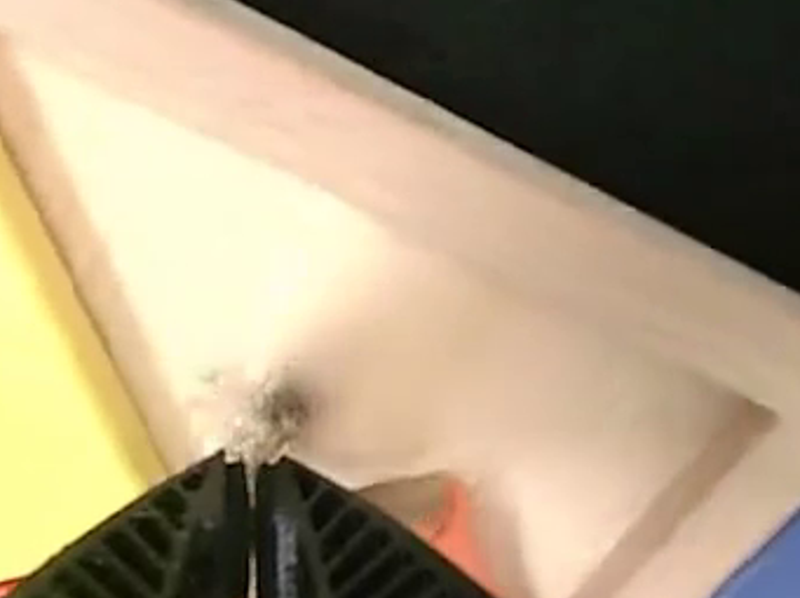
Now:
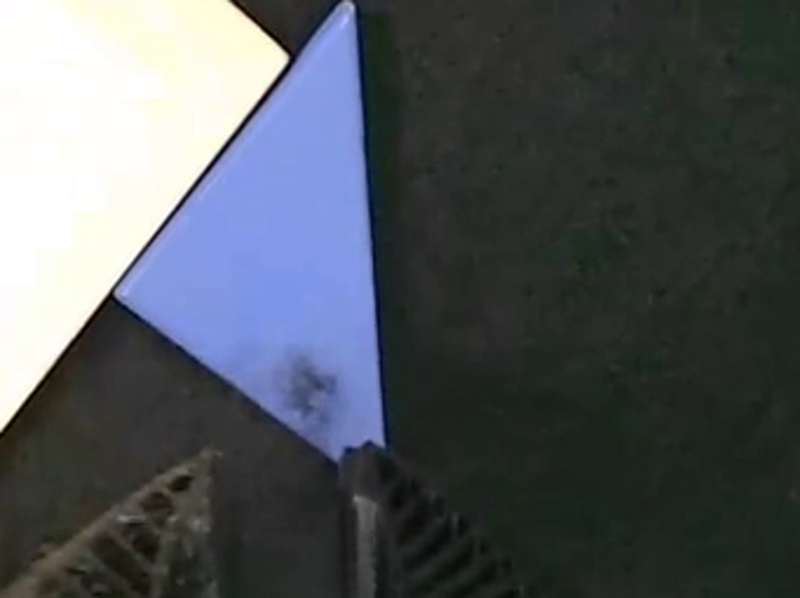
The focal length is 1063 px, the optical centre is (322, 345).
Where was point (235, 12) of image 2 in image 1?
out of view
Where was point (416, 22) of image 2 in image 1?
out of view
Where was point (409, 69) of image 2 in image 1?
out of view
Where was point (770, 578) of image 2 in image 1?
out of view
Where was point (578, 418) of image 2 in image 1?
out of view
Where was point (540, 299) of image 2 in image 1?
out of view
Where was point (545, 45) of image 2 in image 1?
out of view
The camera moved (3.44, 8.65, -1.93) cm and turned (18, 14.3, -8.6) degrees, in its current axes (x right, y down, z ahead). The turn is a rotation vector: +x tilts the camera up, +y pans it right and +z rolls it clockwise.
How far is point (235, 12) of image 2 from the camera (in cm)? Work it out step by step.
Match in image 1: out of view, so can't triangulate
Depth by eye ≈ 13.8 cm
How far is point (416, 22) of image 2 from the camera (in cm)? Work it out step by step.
Match in image 1: out of view, so can't triangulate
Depth by eye ≈ 14.5 cm
